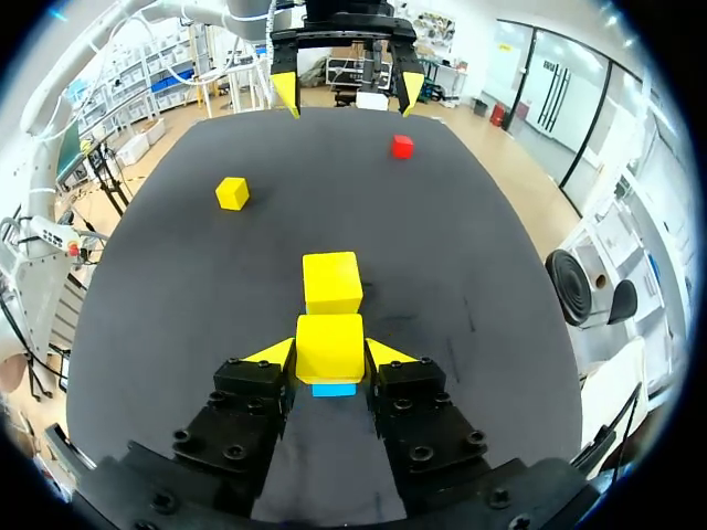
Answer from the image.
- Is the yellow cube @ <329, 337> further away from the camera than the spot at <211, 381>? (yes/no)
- No.
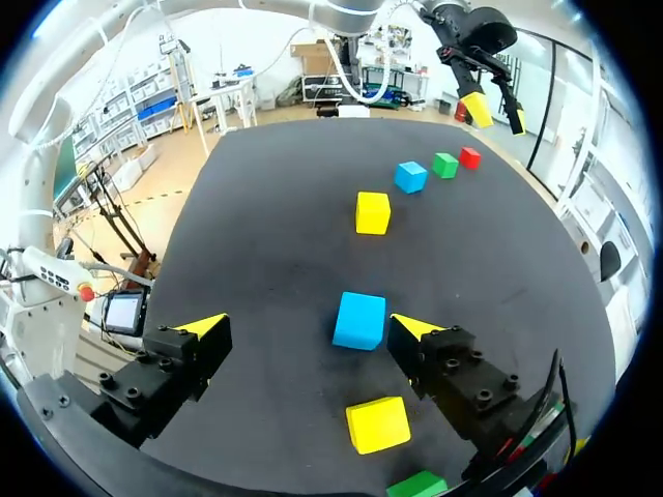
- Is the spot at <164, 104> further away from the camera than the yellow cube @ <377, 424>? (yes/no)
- Yes.
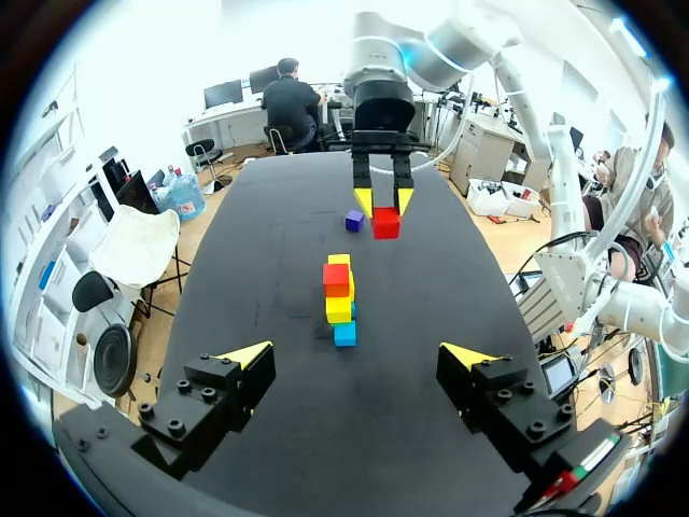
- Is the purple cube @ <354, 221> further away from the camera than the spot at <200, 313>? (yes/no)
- Yes.
